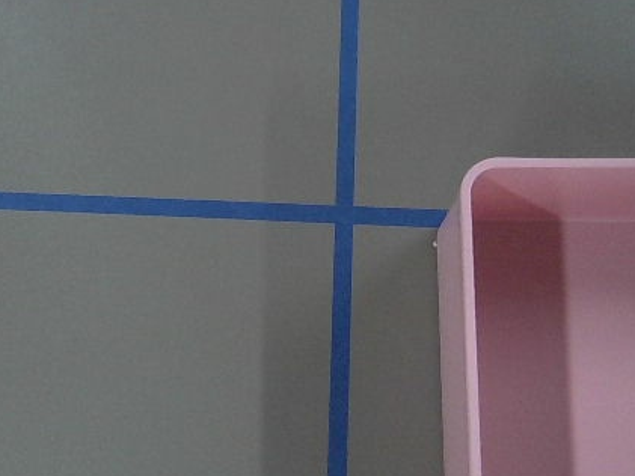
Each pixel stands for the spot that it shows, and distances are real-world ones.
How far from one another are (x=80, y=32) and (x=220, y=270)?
0.162 meters

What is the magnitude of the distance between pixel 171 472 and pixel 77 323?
0.305ft

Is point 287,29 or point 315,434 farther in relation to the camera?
point 287,29

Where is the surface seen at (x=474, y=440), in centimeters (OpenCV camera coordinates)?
(5.8, 7.5, 27.2)

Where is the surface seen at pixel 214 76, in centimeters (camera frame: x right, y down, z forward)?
(-5.8, -9.2, 39.2)

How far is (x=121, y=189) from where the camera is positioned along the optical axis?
1.259 ft

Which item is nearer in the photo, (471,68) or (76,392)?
(76,392)

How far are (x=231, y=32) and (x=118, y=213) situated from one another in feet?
0.401

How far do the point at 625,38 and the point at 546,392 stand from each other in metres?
0.200

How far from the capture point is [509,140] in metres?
0.393

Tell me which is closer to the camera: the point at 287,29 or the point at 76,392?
the point at 76,392

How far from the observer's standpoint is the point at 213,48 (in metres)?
0.394

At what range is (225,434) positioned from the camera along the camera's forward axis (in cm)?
37.1

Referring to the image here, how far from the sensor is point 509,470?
0.371 metres

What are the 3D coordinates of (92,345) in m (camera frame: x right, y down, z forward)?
(-0.121, 0.058, 0.374)

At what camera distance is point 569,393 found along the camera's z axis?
37.6 cm

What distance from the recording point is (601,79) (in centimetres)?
39.8

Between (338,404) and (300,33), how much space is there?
206 mm

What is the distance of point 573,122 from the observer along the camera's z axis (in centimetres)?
39.5

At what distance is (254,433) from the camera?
1.217ft

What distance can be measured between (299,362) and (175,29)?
0.659ft
